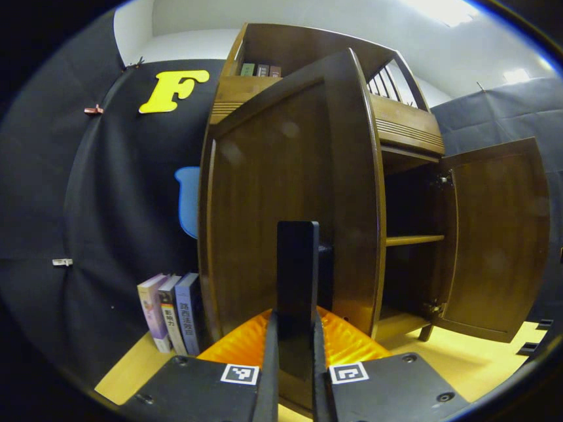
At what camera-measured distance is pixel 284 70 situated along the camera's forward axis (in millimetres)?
744

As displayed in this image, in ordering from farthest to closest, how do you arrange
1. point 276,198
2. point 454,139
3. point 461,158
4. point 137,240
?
point 454,139 → point 137,240 → point 461,158 → point 276,198

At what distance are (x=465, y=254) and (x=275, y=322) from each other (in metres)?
0.496

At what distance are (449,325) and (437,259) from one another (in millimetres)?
222

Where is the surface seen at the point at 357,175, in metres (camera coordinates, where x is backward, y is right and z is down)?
(-0.124, 0.047, -0.026)

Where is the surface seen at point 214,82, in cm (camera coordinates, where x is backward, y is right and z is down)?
(-80.6, -33.6, -71.6)

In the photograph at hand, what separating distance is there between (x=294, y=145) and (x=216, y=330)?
0.363 m

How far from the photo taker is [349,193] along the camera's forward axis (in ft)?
0.422

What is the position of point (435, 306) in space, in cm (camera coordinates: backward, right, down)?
(-40.0, 41.5, 29.6)

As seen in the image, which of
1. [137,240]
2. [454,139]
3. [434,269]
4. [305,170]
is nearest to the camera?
[305,170]

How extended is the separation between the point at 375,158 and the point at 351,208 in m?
0.039

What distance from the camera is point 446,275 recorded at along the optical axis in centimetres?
38.6

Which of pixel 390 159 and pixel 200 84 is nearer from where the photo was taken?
pixel 390 159

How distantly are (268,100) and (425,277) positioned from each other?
2.000ft

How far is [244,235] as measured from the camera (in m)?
0.242

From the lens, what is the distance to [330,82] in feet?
0.455

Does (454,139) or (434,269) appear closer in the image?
(434,269)

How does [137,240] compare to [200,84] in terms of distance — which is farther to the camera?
[200,84]

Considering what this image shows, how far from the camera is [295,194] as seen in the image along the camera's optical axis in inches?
6.81

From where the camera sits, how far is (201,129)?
0.764 metres

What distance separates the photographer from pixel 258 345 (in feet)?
0.275

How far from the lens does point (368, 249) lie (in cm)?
11.5

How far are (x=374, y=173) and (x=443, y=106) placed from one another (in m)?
1.640
